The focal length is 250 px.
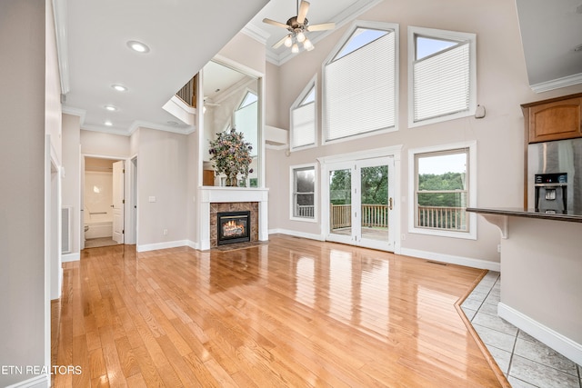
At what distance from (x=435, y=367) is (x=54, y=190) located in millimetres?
4364

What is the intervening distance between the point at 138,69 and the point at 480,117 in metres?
5.23

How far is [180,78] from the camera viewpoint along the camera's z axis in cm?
349

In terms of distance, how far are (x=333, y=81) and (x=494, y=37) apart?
3.40m

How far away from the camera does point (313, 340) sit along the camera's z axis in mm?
2094

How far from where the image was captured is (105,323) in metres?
2.40

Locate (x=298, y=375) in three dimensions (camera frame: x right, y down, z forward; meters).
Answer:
(0.05, 1.23, 1.68)

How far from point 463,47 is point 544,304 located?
4.29 meters

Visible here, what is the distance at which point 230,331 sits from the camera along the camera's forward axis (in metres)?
2.24

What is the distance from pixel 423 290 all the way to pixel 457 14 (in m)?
4.74

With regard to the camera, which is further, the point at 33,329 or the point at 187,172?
the point at 187,172

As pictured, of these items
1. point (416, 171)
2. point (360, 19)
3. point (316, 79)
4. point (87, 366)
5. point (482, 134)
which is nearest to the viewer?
point (87, 366)

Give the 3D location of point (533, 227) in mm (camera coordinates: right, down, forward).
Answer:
(2103, 292, 2158)

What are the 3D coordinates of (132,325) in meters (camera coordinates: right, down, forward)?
(-1.50, 1.24, 2.35)

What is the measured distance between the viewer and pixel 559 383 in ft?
5.20

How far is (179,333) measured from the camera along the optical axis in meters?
2.20

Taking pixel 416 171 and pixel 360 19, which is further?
pixel 360 19

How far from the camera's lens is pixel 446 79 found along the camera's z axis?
459 cm

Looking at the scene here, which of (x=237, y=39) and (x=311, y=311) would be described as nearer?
(x=311, y=311)

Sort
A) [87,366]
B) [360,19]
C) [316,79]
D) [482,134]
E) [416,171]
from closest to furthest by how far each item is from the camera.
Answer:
[87,366], [482,134], [416,171], [360,19], [316,79]

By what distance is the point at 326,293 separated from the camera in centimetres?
309

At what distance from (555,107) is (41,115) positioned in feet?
17.4

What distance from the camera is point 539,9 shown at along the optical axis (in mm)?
2119
